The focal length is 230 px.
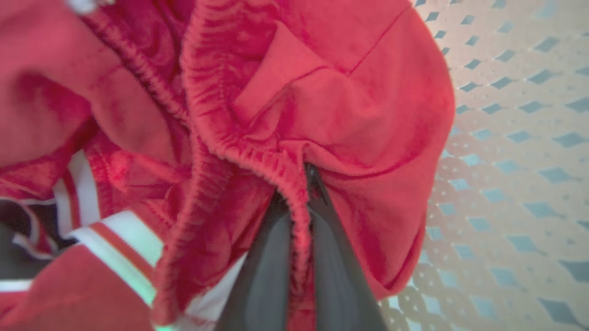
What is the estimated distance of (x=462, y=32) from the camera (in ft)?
0.373

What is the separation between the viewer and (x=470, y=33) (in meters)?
0.111
